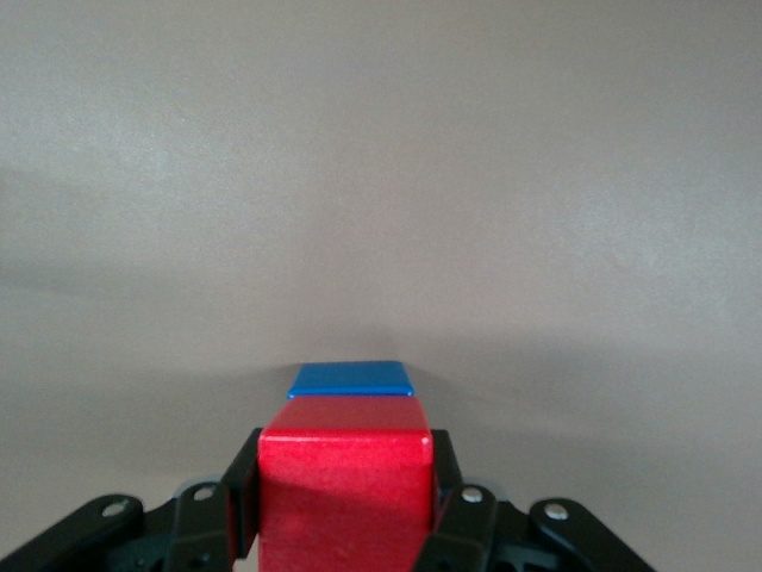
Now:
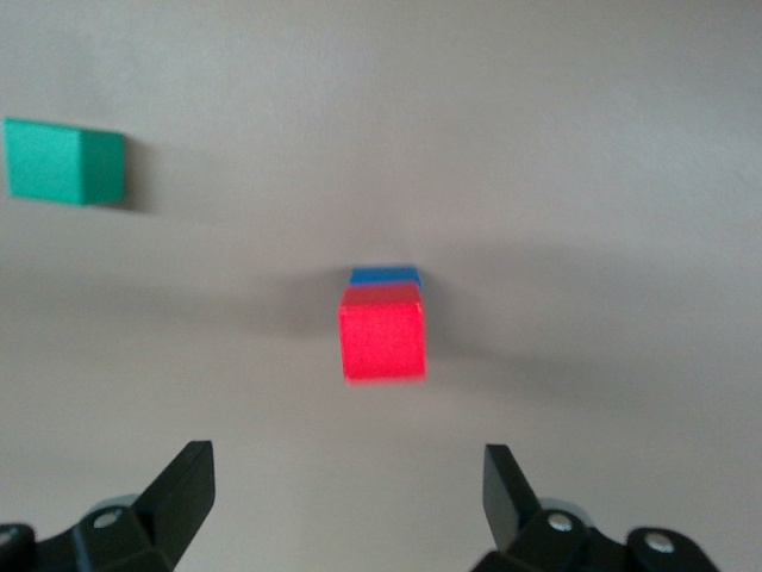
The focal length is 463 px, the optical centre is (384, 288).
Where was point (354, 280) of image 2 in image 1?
[300, 386]
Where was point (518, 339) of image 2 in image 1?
[563, 477]
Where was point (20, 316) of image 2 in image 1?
out of view
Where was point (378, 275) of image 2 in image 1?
[340, 379]
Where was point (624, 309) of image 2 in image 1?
[719, 426]
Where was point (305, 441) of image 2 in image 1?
out of view
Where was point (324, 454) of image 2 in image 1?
out of view
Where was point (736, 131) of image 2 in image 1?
out of view
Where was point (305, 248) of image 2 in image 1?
[224, 334]
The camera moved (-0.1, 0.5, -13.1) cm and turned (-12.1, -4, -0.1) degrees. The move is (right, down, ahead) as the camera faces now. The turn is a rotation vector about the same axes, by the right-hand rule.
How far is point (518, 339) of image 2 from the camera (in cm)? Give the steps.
Same point in image 1: (563, 477)
Lens distortion: small
Without the rotation = (563, 477) rotated by (12.1, 4, 0.1) degrees = (589, 375)
Disparity in x = 589 - 518 = 71 px
Pixels from centre = 589 - 384 = 205 px
Depth = (focal length * move right - pixels from centre * move ahead) / disparity = (463 * (-0.1) - 205 * (-13.1)) / 71 = (-46.3 - (-2685.5)) / 71 = 2639.2 / 71 = 37.2 cm
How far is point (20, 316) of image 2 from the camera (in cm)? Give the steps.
Same point in image 1: out of view, so can't triangulate
Depth by eye ≈ 37.4 cm
